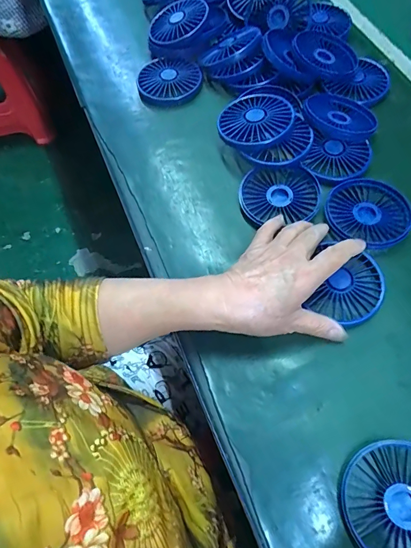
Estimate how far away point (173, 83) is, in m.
0.498
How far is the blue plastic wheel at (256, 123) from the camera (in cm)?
43.9
